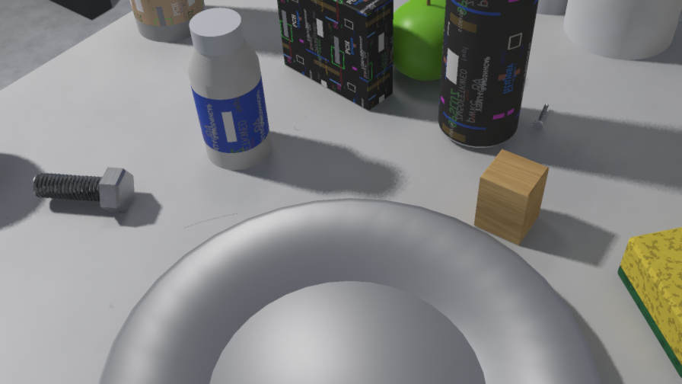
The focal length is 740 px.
The surface at (336,73) is more remote from the camera than the block seen at (510,196) by 114mm.
The bolt seen at (539,122) is more remote from the camera than the surface at (499,361) by 124mm.
Between the block seen at (510,196) and the bolt seen at (539,122), the distance is 106mm.
From the viewpoint of this photo, the bottle seen at (227,91) is 436mm away.
Of the surface at (504,20) and the surface at (291,7), the one nearer the lens is the surface at (504,20).
Of the pair the surface at (406,43) and the surface at (82,280), the one farther out is the surface at (406,43).
